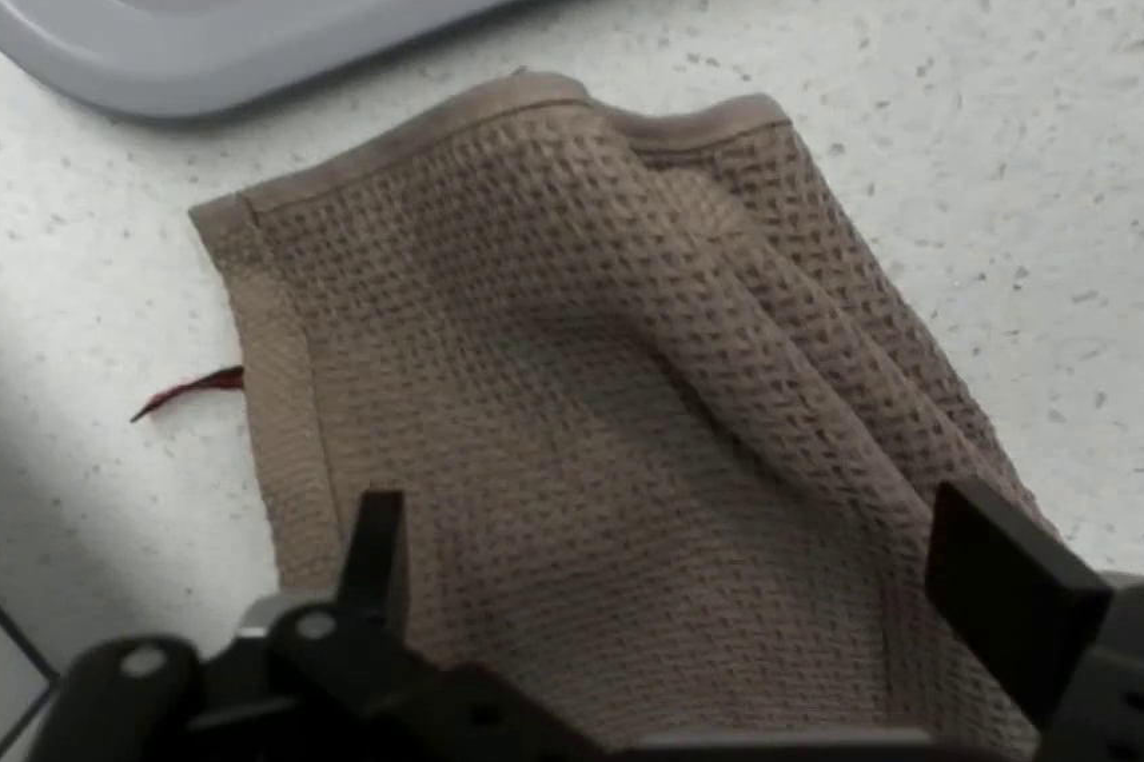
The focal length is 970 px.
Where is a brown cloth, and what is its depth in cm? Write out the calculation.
Pixel: (586, 340)
Edges: (249, 405), (983, 415)
Size in the image = √((983 - 249)² + (415 - 405)²) = 734 px
Actual size ≈ 16.8 cm
Distance = focal length × actual size / size in the image = 970 × 16.8 / 734 = 22.2 cm
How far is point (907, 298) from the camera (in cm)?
22.0
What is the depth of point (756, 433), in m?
0.192
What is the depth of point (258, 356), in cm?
24.4
